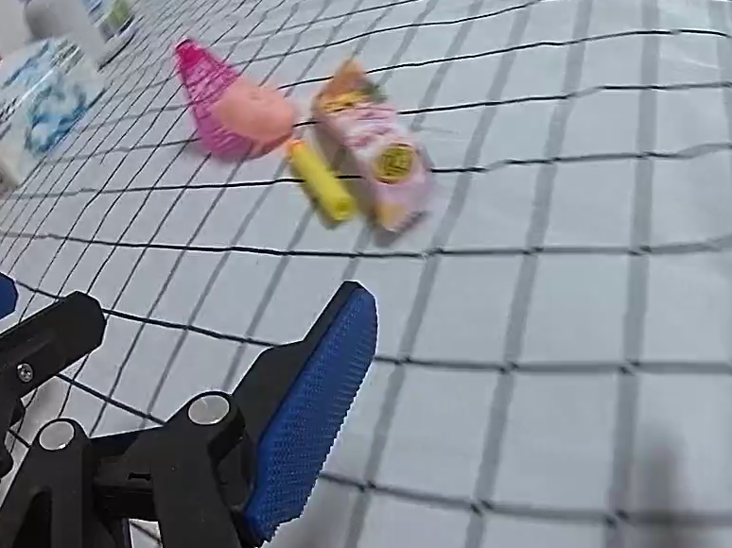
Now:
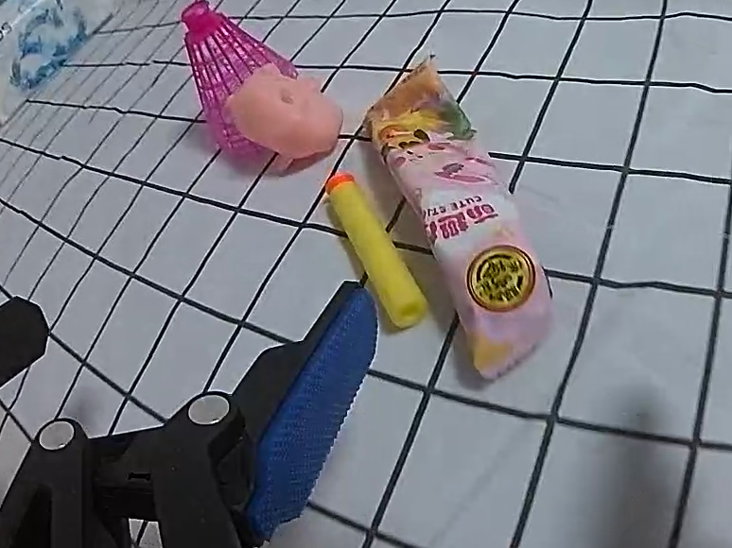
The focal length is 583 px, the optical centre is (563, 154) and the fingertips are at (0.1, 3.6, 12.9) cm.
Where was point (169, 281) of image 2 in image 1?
[178, 241]
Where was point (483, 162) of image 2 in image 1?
[395, 116]
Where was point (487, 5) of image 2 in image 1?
[400, 23]
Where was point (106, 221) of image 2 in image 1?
[123, 220]
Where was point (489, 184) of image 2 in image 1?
[394, 120]
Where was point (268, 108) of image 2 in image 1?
[242, 106]
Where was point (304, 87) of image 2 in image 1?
[268, 91]
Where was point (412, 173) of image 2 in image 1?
[344, 124]
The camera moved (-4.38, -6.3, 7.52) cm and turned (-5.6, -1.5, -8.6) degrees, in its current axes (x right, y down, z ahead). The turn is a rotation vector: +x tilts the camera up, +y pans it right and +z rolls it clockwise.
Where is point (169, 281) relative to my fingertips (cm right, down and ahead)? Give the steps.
Same point in image 1: (178, 241)
Lens distortion: too large to triangulate
Depth by eye ≈ 19.8 cm
Right of the camera ≈ -16.4 cm
Down from the camera ≈ 5.3 cm
Offset = (right, down, depth) - fingertips = (-16.4, 5.3, 19.8) - (0.1, 3.6, 12.9) = (-16.5, 1.7, 6.9) cm
Is that point where the fingertips would close? no
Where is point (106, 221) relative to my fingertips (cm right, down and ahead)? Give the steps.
Same point in image 1: (123, 220)
Lens distortion: too large to triangulate
Depth by eye ≈ 22.8 cm
Right of the camera ≈ -23.3 cm
Down from the camera ≈ 3.4 cm
Offset = (right, down, depth) - fingertips = (-23.3, 3.4, 22.8) - (0.1, 3.6, 12.9) = (-23.4, -0.2, 9.9) cm
Is that point where the fingertips would close? no
